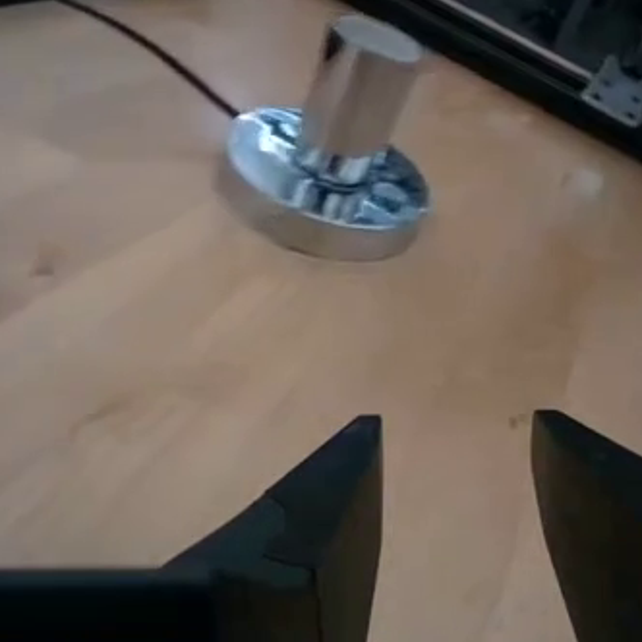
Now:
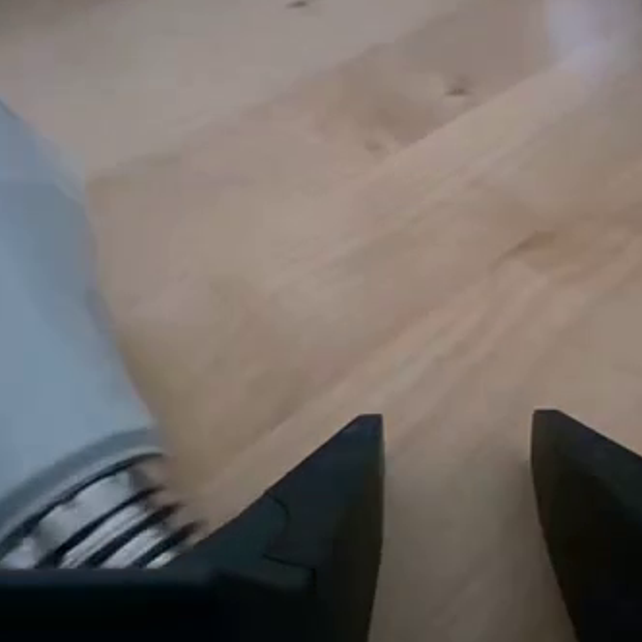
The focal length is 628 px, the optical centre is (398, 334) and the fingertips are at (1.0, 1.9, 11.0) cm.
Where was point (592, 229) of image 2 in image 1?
[154, 391]
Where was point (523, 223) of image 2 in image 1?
[101, 390]
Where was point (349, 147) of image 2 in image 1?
out of view
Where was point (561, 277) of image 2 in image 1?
[128, 436]
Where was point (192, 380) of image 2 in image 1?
out of view
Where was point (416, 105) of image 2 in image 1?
[3, 285]
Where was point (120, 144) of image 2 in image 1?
out of view
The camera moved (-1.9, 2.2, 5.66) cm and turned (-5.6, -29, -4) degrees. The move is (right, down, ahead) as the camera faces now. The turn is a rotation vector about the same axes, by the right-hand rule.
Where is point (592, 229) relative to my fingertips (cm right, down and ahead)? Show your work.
In image 1: (154, 391)
Lens distortion: small
With the camera's turn undone = (154, 391) rotated by (5.6, 29, 4) degrees = (483, 321)
Disparity in x = 483 − 592 = -109 px
Pixels from centre = 483 − 398 = 85 px
Depth = (focal length × move right − pixels from centre × move ahead) ÷ disparity = (628 × (-1.9) − 85 × 5.66) ÷ (-109) = (-1193.2 − 481.1) ÷ (-109) = -1674.3 ÷ (-109) = 15.4 cm
Right of the camera = (x − centre x) × depth ÷ focal length = (592 − 398) × 15.4 ÷ 628 = 4.8 cm
Down from the camera = (y − centre y) × depth ÷ focal length = (229 − 334) × 15.4 ÷ 628 = -2.6 cm
From the fingertips = (right, down, depth) − fingertips = (4.8, -2.6, 15.4) − (1.0, 1.9, 11.0) = (3.8, -4.5, 4.4) cm
Between the fingers? no
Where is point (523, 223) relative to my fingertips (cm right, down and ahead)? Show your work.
In image 1: (101, 390)
Lens distortion: small
With the camera's turn undone = (101, 390) rotated by (5.6, 29, 4) degrees = (438, 317)
Disparity in y = 317 − 223 = 94 px
Pixels from centre = 317 − 334 = -17 px
Depth = (focal length × move down − pixels from centre × move ahead) ÷ disparity = (628 × 2.2 − (-17) × 5.66) ÷ 94 = (1381.6 − (-96.22)) ÷ 94 = 1477.82 ÷ 94 = 15.7 cm
Right of the camera = (x − centre x) × depth ÷ focal length = (523 − 398) × 15.7 ÷ 628 = 3.1 cm
Down from the camera = (y − centre y) × depth ÷ focal length = (223 − 334) × 15.7 ÷ 628 = -2.8 cm
From the fingertips = (right, down, depth) − fingertips = (3.1, -2.8, 15.7) − (1.0, 1.9, 11.0) = (2.1, -4.7, 4.7) cm
Between the fingers? no
